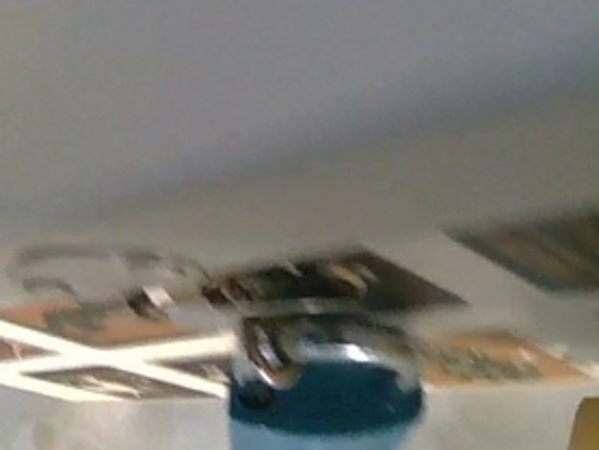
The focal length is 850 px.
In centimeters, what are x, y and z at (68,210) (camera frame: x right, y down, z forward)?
(-1.8, -0.1, 6.7)

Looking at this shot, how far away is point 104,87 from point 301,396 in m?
0.04

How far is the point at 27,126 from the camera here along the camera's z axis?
0.246 ft

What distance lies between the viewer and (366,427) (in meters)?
0.09

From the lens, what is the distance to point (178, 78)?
0.06 m

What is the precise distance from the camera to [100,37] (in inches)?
2.78

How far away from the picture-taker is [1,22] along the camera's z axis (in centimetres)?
8.5

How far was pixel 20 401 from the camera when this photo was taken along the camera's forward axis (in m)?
0.21

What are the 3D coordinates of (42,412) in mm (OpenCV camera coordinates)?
(-62, 44, 206)

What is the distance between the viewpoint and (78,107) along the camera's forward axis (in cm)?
7.0

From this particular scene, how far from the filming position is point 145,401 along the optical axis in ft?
0.60

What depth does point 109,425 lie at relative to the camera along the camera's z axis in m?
0.19

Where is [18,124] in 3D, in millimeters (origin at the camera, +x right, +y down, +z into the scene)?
(-26, -9, 76)
